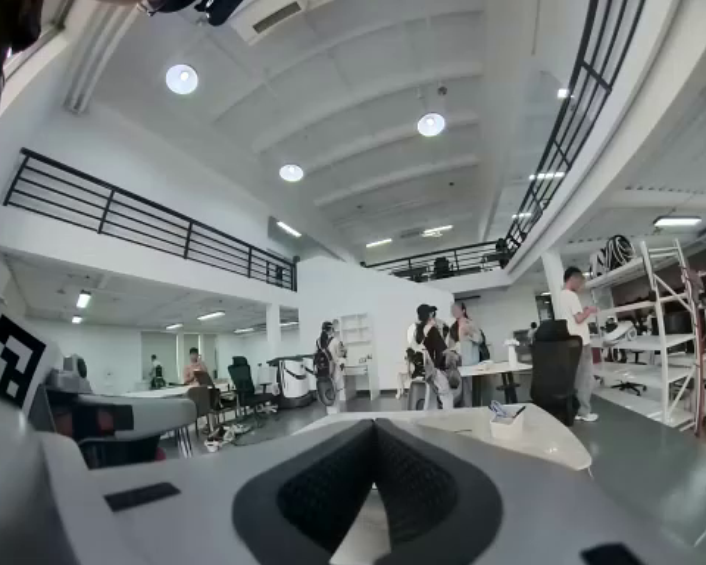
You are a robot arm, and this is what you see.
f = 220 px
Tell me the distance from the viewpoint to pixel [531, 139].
About 3.91 m.
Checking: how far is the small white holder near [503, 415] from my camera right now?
About 0.60 m.
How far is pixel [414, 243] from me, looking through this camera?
About 9.11 m.
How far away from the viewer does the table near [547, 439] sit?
About 0.46 m.
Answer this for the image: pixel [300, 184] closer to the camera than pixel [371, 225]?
Yes.
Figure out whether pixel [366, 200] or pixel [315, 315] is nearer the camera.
Pixel [315, 315].
